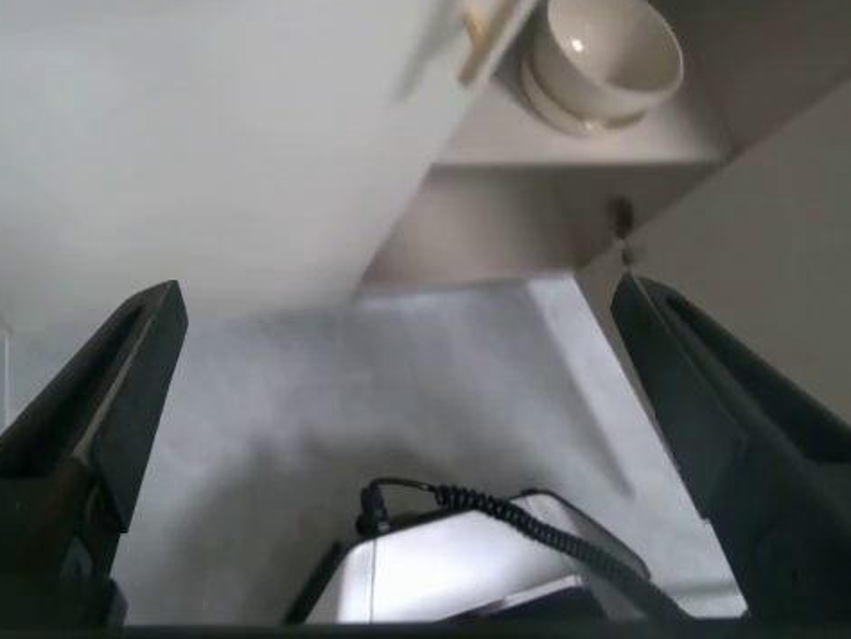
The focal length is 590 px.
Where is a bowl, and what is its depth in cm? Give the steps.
Location: (605, 47)
Edges: (532, 56), (681, 56)
Apparent span = 681 − 532 = 149 px
Real span ≈ 14.4 cm
Distance = focal length × real span / apparent span = 590 × 14.4 / 149 = 57.0 cm
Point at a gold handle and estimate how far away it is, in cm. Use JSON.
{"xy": [482, 31], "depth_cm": 33.7}
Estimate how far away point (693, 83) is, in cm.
65.3
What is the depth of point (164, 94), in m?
0.346
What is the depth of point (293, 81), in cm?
35.9
